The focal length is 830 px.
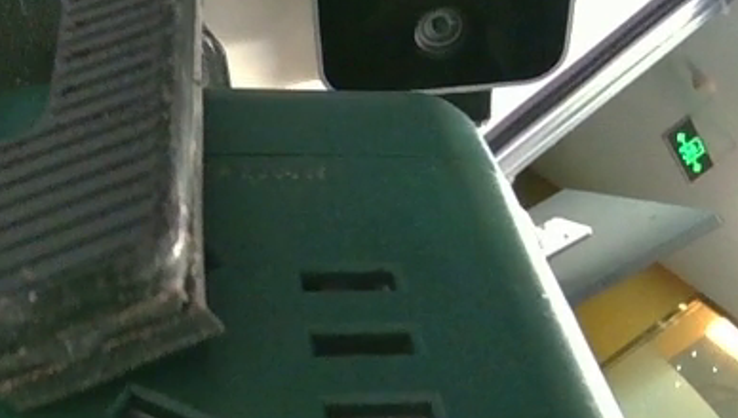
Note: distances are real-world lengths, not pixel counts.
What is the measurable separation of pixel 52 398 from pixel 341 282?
2.7 cm

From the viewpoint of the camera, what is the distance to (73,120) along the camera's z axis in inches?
2.37

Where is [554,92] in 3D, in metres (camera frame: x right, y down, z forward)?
(0.169, -0.110, 0.823)

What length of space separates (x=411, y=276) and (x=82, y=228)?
0.104 feet

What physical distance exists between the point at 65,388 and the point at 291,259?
24 millimetres

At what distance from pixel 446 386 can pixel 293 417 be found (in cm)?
1.3

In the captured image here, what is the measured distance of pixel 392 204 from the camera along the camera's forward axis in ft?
0.27

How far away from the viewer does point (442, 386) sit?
67mm

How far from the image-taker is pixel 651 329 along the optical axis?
139.09 inches

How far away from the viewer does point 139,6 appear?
0.07 meters

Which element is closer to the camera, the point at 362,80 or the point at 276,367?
the point at 276,367

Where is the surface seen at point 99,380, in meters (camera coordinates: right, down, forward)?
(-0.021, 0.013, 0.060)

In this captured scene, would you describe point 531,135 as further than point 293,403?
Yes

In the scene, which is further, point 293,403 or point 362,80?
point 362,80

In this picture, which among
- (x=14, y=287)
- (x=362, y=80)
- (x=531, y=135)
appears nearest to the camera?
(x=14, y=287)

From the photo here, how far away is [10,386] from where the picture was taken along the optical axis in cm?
5.7

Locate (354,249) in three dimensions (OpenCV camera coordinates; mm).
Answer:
(-2, 4, 76)

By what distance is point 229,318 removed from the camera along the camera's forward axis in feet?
0.22

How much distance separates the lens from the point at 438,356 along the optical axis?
0.228ft

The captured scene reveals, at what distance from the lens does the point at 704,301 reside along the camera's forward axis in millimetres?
3734

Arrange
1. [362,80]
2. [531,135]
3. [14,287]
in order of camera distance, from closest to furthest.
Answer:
[14,287] → [362,80] → [531,135]

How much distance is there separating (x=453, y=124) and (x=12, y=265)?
0.05 meters
